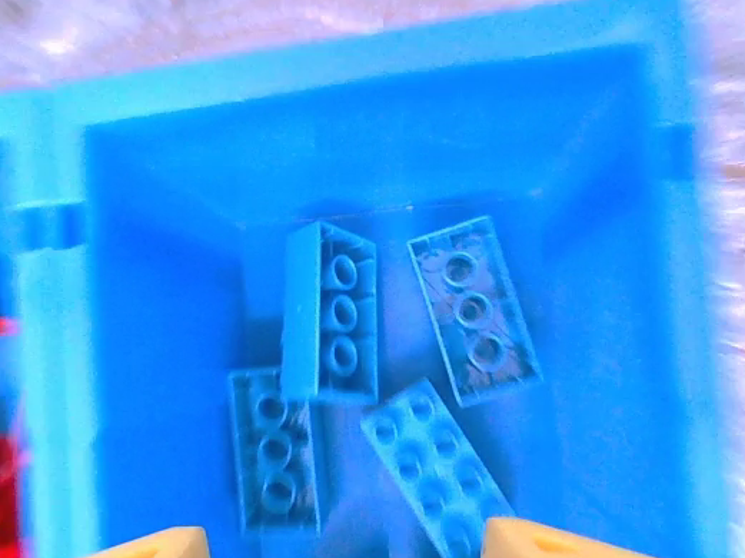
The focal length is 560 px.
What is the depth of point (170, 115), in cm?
13.4
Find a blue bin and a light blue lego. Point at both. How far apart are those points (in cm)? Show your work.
Blue bin: pixel (119, 213), depth ≈ 15.2 cm
Light blue lego: pixel (475, 314), depth ≈ 20.7 cm
Offset across the image ≈ 11.4 cm
Depth offset = 20.7 - 15.2 = 5.5 cm
Straight-line distance = sqrt(offset across the image^2 + depth offset^2) = sqrt(11.4^2 + 5.5^2) = 12.7 cm
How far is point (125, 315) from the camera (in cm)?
15.2
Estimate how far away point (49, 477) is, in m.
0.136
